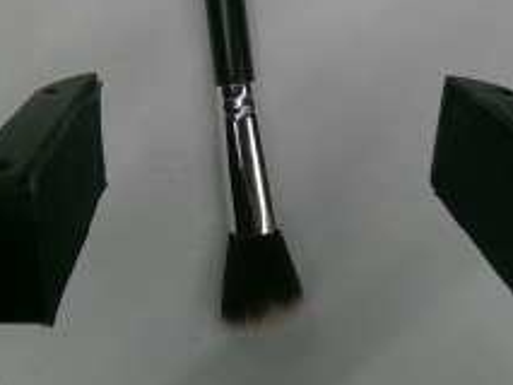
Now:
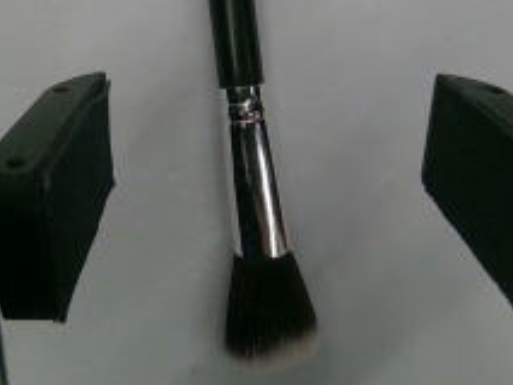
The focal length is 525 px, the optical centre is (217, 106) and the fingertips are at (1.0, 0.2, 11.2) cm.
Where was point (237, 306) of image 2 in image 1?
[232, 279]
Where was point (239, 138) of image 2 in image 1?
[233, 129]
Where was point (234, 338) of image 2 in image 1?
[229, 306]
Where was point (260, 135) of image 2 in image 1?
[251, 127]
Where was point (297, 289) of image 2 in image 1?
[284, 262]
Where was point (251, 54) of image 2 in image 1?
[243, 55]
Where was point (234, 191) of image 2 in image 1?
[229, 177]
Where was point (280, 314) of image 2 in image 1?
[269, 284]
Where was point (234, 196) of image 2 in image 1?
[229, 181]
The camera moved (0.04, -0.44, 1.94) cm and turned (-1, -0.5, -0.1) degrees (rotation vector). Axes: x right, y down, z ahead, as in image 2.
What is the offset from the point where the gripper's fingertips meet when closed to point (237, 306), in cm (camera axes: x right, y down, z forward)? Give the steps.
In image 1: (232, 279)
Lens distortion: small
With the camera's turn undone = (232, 279) rotated by (1, 0.5, 0.1) degrees = (236, 269)
Disparity in y = 269 - 306 = -37 px
Pixels from centre = 269 - 106 = 163 px
Depth = (focal length · move down - pixels from centre · move ahead) / disparity = (525 · (-0.44) - 163 · 1.94) / (-37) = (-231 - 316.22) / (-37) = -547.22 / (-37) = 14.8 cm
Right of the camera = (x - centre x) · depth / focal length = (237 - 217) · 14.8 / 525 = 0.6 cm
Down from the camera = (y - centre y) · depth / focal length = (306 - 106) · 14.8 / 525 = 5.6 cm
Offset = (right, down, depth) - fingertips = (0.6, 5.6, 14.8) - (1.0, 0.2, 11.2) = (-0.4, 5.4, 3.6) cm
Between the fingers? no
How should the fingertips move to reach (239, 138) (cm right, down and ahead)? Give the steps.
In image 1: (233, 129)
Lens distortion: small
With the camera's turn undone = (233, 129) rotated by (1, 0.5, 0.1) degrees = (238, 120)
Disparity in y = 120 - 138 = -18 px
Pixels from centre = 120 - 106 = 14 px
Depth = (focal length · move down - pixels from centre · move ahead) / disparity = (525 · (-0.44) - 14 · 1.94) / (-18) = (-231 - 27.16) / (-18) = -258.16 / (-18) = 14.3 cm
Right of the camera = (x - centre x) · depth / focal length = (239 - 217) · 14.3 / 525 = 0.6 cm
Down from the camera = (y - centre y) · depth / focal length = (138 - 106) · 14.3 / 525 = 0.9 cm
Offset = (right, down, depth) - fingertips = (0.6, 0.9, 14.3) - (1.0, 0.2, 11.2) = (-0.4, 0.7, 3.1) cm
Between the fingers? no
